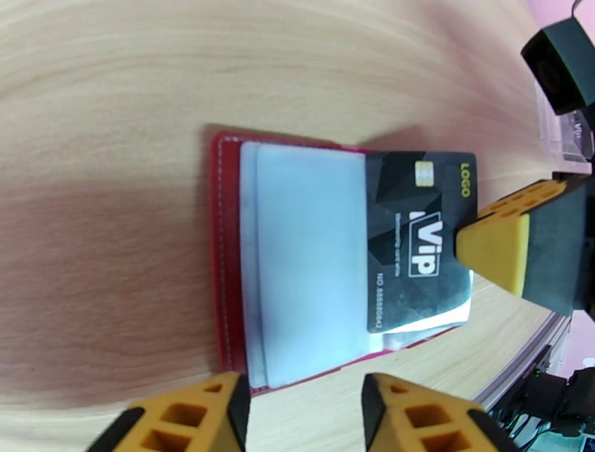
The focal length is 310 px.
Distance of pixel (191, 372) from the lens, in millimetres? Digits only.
110
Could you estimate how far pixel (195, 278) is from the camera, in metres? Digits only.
0.111
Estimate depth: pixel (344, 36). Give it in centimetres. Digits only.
13.6
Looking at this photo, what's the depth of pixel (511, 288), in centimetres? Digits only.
10.7
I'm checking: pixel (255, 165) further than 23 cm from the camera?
No
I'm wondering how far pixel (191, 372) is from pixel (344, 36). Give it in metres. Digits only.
0.172
